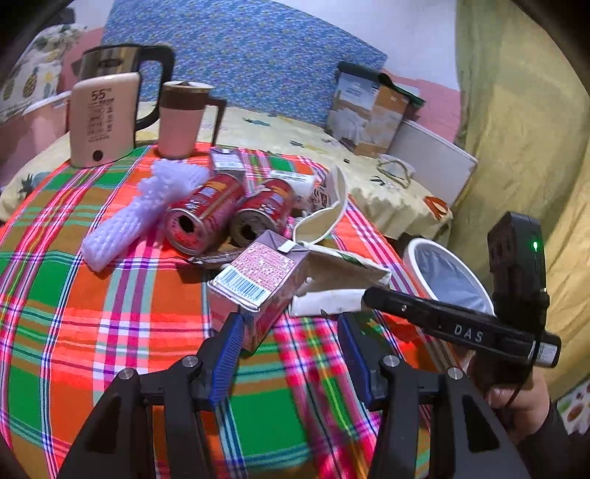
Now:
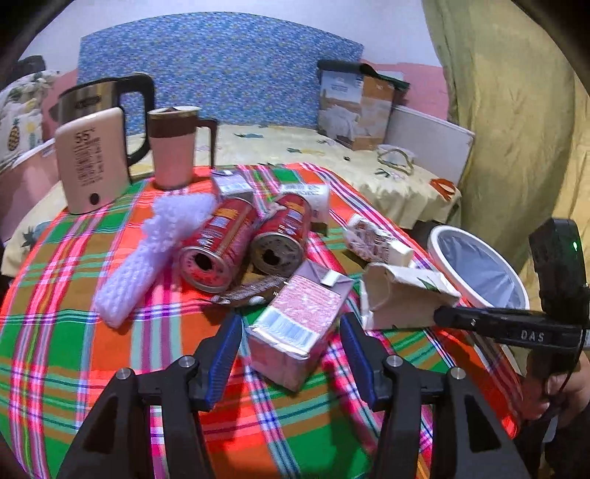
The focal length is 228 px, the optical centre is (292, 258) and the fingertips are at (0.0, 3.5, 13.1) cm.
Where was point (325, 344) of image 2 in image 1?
[279, 312]
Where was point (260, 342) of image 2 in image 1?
[218, 295]
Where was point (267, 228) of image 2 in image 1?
[250, 205]
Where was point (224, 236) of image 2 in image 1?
[209, 205]
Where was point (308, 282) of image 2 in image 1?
[265, 248]
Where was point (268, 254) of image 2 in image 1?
[246, 229]
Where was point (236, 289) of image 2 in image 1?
[211, 254]
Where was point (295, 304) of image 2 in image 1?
[252, 265]
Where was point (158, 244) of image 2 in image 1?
[149, 202]
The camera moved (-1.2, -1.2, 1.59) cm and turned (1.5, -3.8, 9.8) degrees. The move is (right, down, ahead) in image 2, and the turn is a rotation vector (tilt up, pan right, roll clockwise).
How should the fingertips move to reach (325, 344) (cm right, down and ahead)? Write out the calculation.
In image 1: (279, 312)
Lens distortion: too large to triangulate
Depth ≈ 13.8 cm
Right of the camera ≈ 2.1 cm
Down from the camera ≈ 5.5 cm
From the fingertips = (right, down, depth) − fingertips = (2.1, 5.5, 13.8) − (0.0, 3.5, 13.1) = (2.1, 2.0, 0.7) cm
Would closing now pinch that exact spot? no
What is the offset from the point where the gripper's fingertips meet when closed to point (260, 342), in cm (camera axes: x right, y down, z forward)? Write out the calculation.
In image 1: (218, 295)
Lens distortion: too large to triangulate
Depth ≈ 11.1 cm
Right of the camera ≈ -1.6 cm
Down from the camera ≈ 4.3 cm
From the fingertips = (right, down, depth) − fingertips = (-1.6, 4.3, 11.1) − (0.0, 3.5, 13.1) = (-1.6, 0.8, -2.0) cm
Would closing now pinch that exact spot? yes
